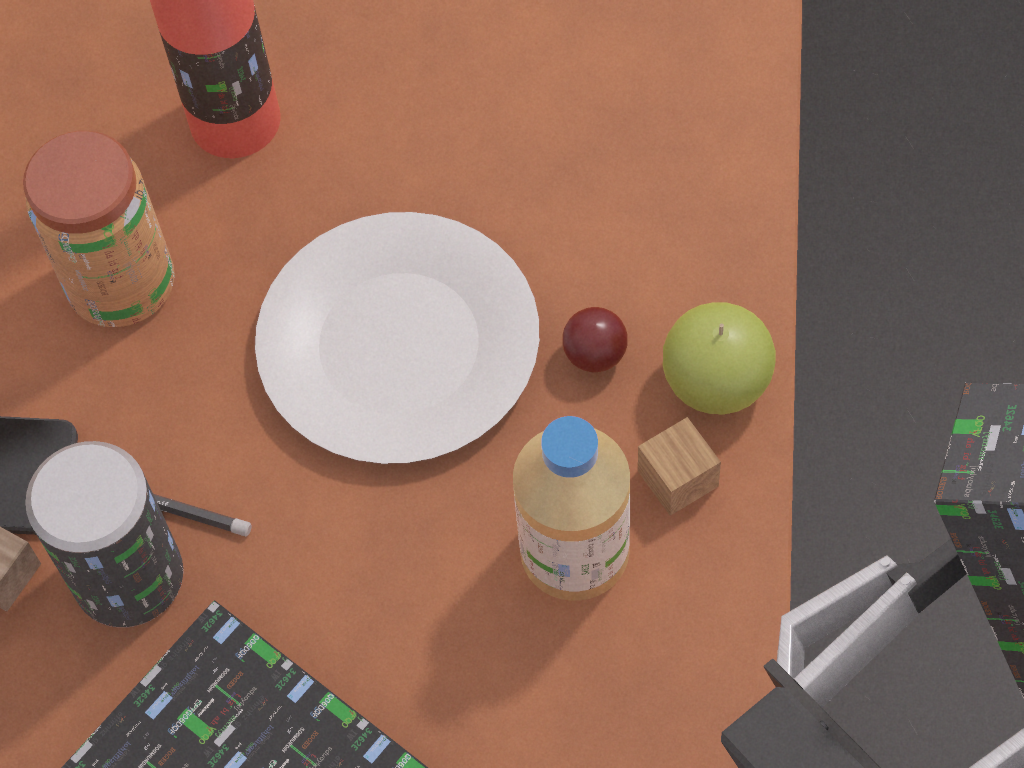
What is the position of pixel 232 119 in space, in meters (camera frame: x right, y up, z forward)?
(-0.177, 0.167, 1.394)

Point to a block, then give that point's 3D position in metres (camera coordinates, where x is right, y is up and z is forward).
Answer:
(678, 466), at (0.097, -0.048, 1.282)

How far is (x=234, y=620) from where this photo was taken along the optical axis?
1271 millimetres

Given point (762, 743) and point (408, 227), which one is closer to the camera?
point (762, 743)

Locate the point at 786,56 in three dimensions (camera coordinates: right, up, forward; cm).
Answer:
(18.0, 21.5, 145.0)

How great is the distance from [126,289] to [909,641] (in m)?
1.021

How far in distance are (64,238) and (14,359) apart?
0.407 feet

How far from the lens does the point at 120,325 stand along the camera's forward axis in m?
1.372

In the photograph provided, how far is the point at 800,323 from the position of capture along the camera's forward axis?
2257mm

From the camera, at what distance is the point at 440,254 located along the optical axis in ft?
4.533

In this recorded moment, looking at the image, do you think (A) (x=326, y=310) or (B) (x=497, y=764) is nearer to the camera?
(B) (x=497, y=764)

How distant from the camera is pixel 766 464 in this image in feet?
4.324

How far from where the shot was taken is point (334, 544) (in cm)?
130.7

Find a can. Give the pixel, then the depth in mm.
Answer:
[105,533], 1183 mm

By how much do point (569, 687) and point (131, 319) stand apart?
360mm

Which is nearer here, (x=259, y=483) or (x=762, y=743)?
(x=762, y=743)

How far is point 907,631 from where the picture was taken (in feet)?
6.896

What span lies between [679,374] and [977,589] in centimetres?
37.8

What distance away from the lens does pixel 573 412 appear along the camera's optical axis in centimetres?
133.9
